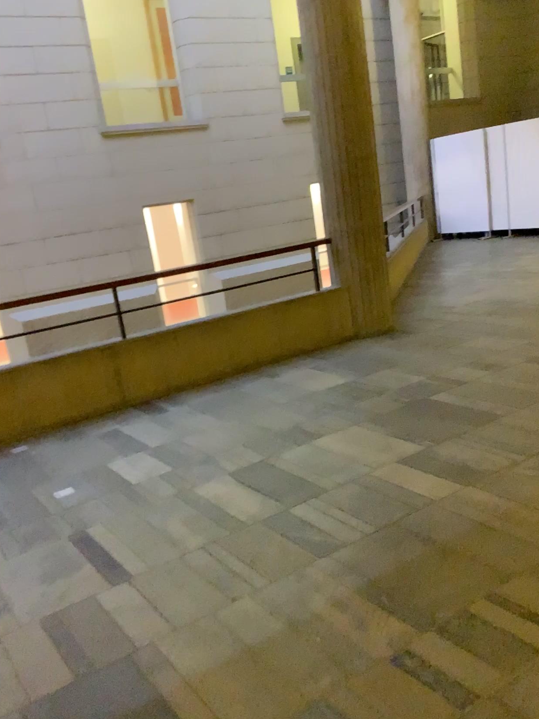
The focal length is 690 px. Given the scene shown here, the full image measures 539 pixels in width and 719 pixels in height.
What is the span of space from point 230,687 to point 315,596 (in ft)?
1.65

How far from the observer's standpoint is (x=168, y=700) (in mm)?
2013

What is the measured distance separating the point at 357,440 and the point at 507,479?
0.95 meters

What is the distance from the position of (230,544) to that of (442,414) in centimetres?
170

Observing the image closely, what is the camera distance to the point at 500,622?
2.13 metres

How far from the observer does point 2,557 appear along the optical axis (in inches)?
121

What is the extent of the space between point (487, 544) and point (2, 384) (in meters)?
3.47

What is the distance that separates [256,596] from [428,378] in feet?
8.59

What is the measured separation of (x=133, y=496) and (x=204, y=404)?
147cm

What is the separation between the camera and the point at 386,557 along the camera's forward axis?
2601 mm

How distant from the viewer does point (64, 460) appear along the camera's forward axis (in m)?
4.24

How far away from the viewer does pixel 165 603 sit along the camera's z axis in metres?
2.52

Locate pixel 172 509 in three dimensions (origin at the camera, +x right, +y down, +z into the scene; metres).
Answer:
(-0.47, 0.72, 3.33)

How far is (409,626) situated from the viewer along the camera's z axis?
2182mm

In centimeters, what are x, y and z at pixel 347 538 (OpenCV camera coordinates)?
(32, 72, 280)

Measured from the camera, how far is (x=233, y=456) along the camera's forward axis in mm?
3893

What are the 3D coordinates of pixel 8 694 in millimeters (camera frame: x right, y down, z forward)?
(-807, 1039, 2159)

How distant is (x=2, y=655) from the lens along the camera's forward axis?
2365 millimetres
